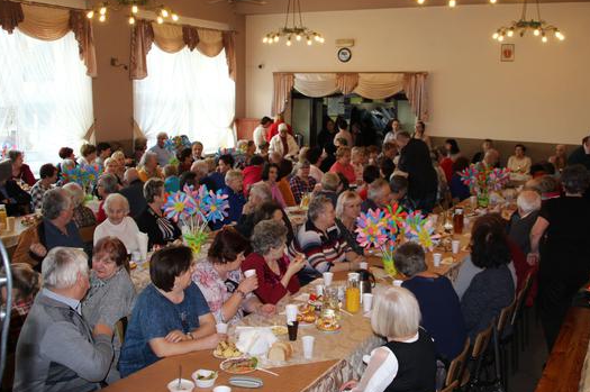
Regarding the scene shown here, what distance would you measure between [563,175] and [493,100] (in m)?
8.77

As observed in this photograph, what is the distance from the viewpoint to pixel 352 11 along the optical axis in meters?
14.1

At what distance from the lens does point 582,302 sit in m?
5.89

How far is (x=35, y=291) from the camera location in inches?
132

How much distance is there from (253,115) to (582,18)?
306 inches

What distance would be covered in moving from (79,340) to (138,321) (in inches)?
15.3

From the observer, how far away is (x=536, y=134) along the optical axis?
12.7 m

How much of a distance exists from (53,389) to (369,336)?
1606 mm

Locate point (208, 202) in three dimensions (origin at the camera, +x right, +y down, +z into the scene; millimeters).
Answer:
(-702, 55, 5128)

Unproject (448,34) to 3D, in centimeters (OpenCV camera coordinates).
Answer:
(329, -345, 1324)

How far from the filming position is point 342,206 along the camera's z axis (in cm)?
535

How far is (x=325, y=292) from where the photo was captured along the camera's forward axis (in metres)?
3.98

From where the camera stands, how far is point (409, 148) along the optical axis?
802 centimetres

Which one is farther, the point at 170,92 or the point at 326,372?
the point at 170,92

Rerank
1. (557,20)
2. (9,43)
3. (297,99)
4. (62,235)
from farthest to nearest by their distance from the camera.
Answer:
(297,99) > (557,20) > (9,43) > (62,235)

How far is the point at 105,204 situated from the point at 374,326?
2.95m

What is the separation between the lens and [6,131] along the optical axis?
10.2m

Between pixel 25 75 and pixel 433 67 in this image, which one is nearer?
pixel 25 75

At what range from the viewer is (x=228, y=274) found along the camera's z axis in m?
4.07

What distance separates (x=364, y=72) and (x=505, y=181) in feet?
23.0

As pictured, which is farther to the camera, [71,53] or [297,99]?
[297,99]

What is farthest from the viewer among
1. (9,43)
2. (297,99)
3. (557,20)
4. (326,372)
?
(297,99)

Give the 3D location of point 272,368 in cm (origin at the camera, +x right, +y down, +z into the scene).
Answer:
(-11, 83, 300)
